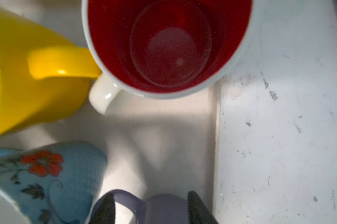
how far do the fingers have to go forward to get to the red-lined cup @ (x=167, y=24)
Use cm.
about 10.6 centimetres
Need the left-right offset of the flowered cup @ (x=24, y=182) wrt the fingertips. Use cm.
left 6.6 centimetres
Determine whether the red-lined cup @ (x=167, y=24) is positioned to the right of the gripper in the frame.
yes
